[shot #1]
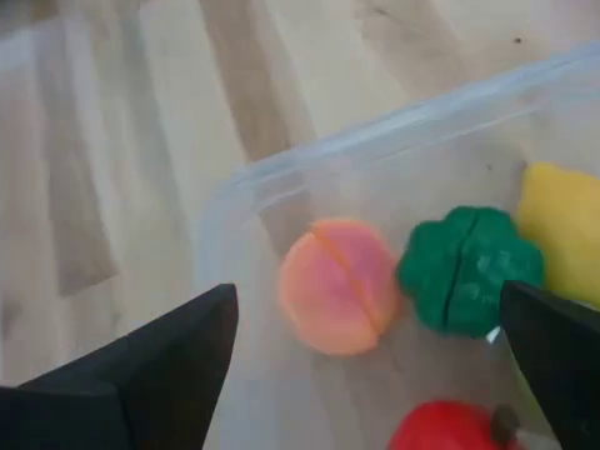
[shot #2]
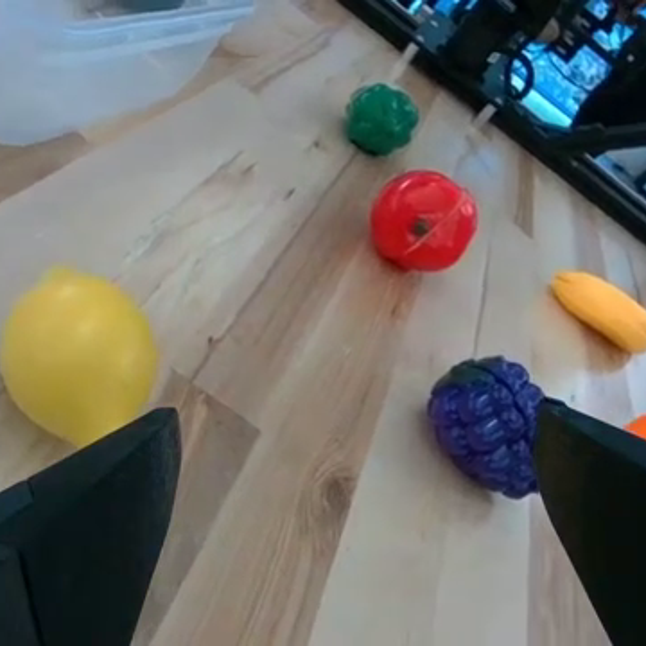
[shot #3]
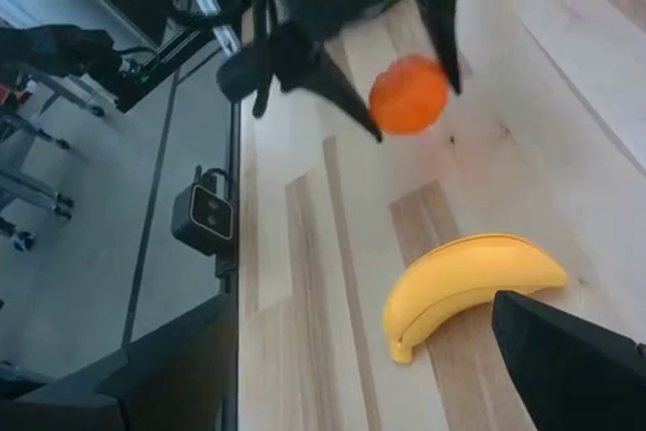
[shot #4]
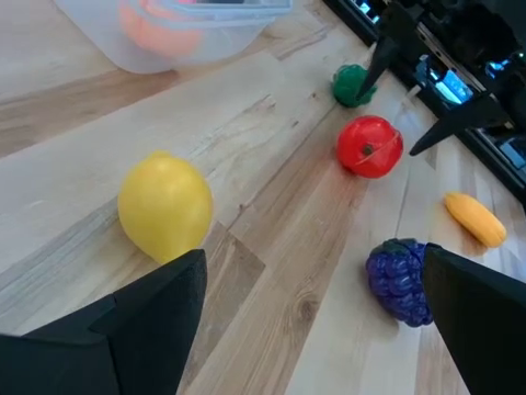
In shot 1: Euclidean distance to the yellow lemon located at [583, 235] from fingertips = 8cm
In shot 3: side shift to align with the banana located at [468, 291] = right by 6cm
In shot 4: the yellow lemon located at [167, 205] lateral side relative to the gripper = left
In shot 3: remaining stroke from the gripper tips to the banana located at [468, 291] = 9cm
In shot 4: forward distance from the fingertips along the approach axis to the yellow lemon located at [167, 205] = 5cm
